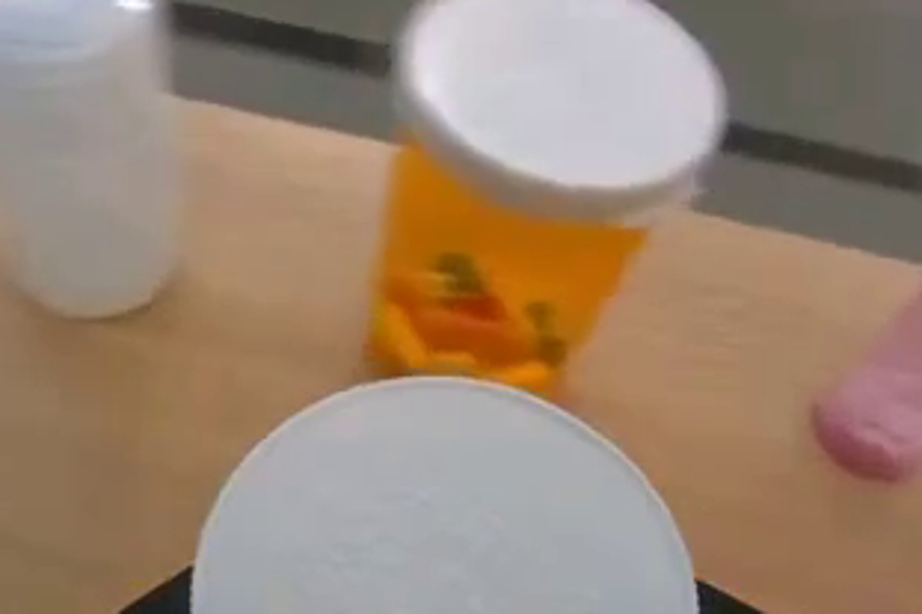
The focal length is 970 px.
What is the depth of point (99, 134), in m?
0.144
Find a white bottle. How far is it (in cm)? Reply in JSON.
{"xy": [48, 22], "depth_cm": 13.5}
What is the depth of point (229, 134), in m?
0.209
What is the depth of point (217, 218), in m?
0.197
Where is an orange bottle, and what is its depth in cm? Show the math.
Position in the image: (555, 81)
Edge pixels: (396, 166), (689, 193)
Apparent size = √((689 − 396)² + (193 − 166)²) = 294 px
True size ≈ 4.1 cm
Depth = focal length × true size / apparent size = 970 × 4.1 / 294 = 13.5 cm
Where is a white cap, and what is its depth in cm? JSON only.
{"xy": [443, 588], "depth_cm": 8.7}
